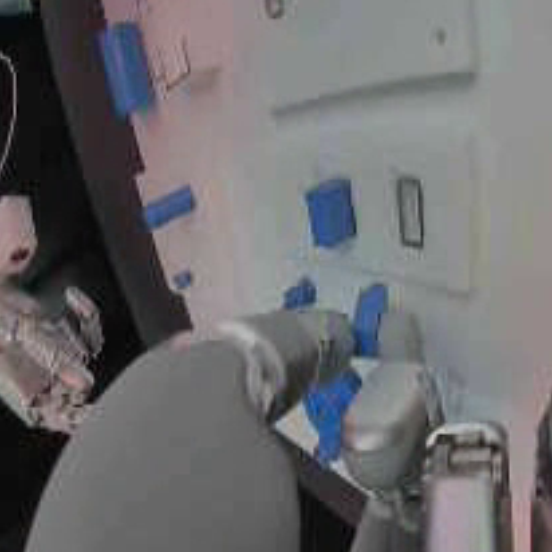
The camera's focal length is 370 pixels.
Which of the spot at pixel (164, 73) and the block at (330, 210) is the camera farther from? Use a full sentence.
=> As for the spot at pixel (164, 73) and the block at (330, 210), the farther away is the spot at pixel (164, 73).
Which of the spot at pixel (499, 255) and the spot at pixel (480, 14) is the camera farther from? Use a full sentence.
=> As for the spot at pixel (499, 255) and the spot at pixel (480, 14), the farther away is the spot at pixel (499, 255).
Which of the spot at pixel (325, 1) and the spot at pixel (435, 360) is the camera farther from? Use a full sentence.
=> As for the spot at pixel (325, 1) and the spot at pixel (435, 360), the farther away is the spot at pixel (435, 360).
